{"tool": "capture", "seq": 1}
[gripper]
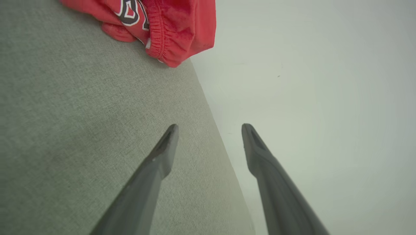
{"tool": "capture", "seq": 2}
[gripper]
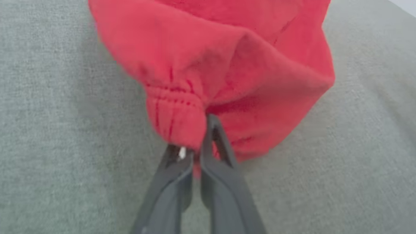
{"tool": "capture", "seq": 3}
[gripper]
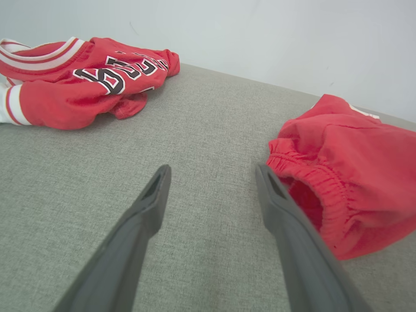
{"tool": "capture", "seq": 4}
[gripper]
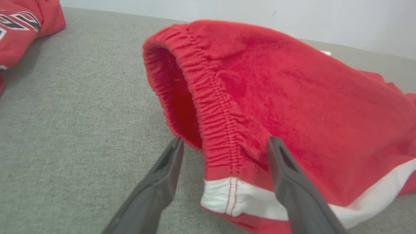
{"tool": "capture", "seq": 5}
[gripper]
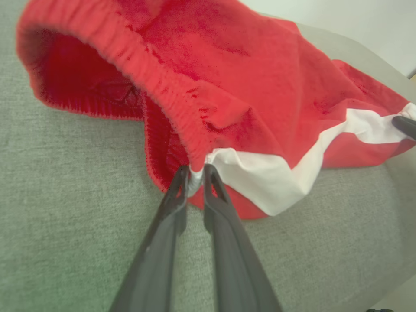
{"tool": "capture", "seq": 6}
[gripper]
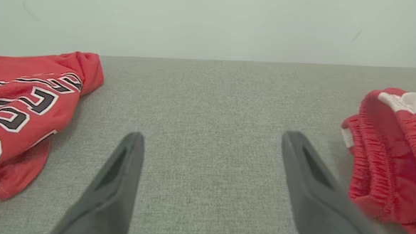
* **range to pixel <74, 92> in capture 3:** 208 mm.
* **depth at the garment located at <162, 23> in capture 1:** 181 mm.
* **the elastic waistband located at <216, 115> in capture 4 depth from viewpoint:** 107 mm.
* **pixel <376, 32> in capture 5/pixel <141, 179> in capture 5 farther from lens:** Pixel <376, 32> in capture 5.
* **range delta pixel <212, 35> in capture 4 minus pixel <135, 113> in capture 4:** -60 mm.
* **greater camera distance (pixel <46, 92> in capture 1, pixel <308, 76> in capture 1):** Pixel <308, 76> in capture 1.
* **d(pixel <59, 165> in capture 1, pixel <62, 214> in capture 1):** 36 mm.
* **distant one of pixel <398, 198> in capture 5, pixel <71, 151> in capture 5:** Pixel <398, 198> in capture 5.
